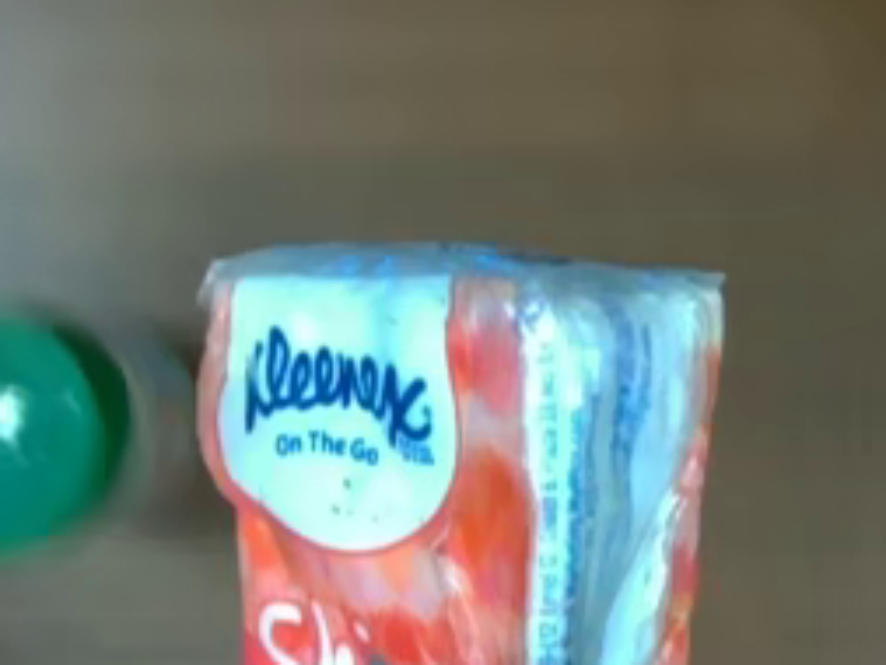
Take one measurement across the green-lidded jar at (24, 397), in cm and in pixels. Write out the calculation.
True size ≈ 6.0 cm
Edges: (24, 313), (24, 547)
Size in the image = 547 - 313 = 234 px
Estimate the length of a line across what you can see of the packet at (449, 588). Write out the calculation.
True size ≈ 4.5 cm
Edges: (243, 588), (695, 588)
Size in the image = 695 - 243 = 452 px
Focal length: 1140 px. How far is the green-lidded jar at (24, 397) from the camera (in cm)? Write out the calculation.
Depth = focal length * true size / size in the image = 1140 * 6.0 / 234 = 29.2 cm
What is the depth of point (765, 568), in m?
0.364
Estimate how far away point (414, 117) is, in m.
0.372
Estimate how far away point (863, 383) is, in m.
0.364
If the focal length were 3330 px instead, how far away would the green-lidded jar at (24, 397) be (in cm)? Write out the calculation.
Depth = focal length * true size / size in the image = 3330 * 6.0 / 234 = 85.4 cm
